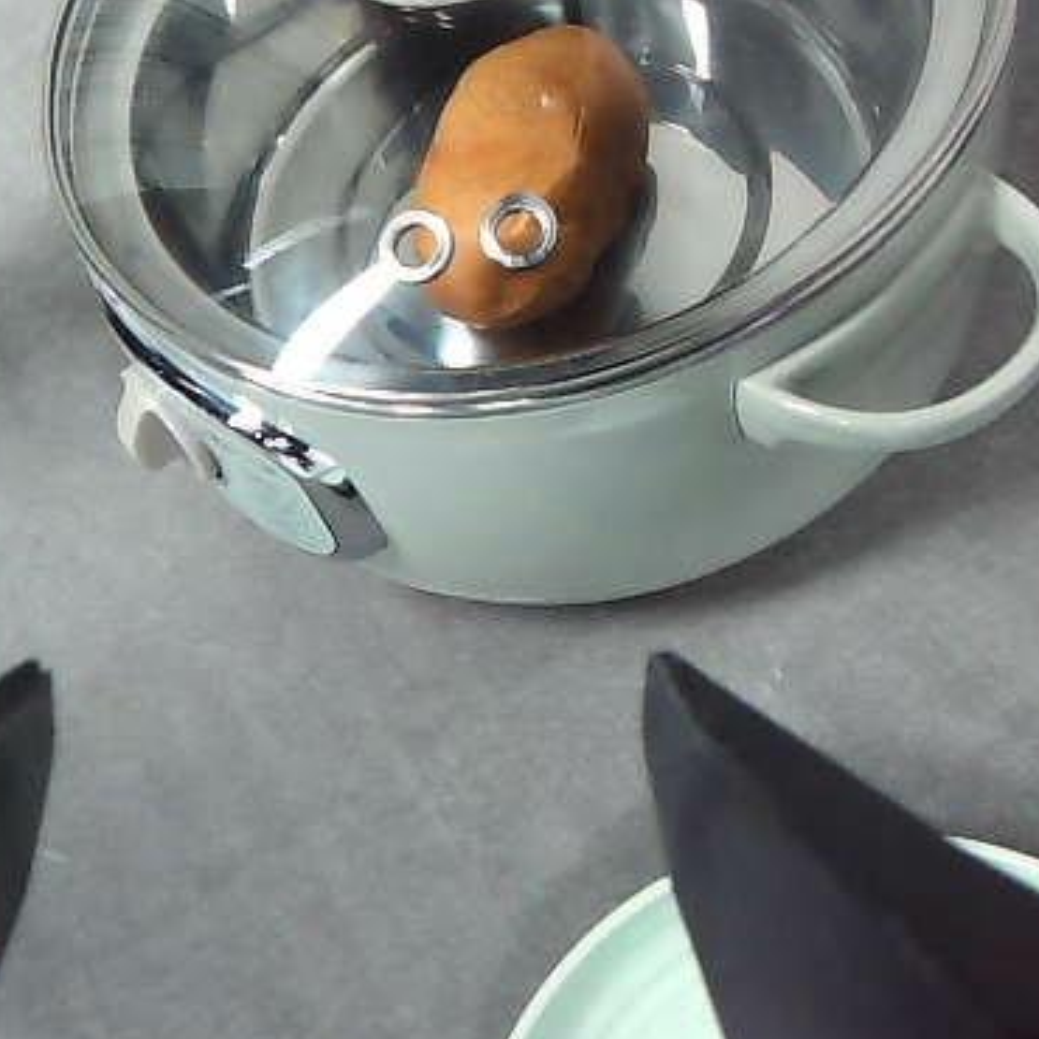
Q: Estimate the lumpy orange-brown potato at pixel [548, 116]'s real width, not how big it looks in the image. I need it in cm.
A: 6.2 cm
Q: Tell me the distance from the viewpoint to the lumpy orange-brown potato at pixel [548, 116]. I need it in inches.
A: 13.3 in
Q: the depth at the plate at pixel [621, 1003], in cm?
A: 31.5 cm
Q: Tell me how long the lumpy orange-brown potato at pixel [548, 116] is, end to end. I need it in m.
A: 0.089 m
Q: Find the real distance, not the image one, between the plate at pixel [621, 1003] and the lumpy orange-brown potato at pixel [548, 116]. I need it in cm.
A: 22.6 cm
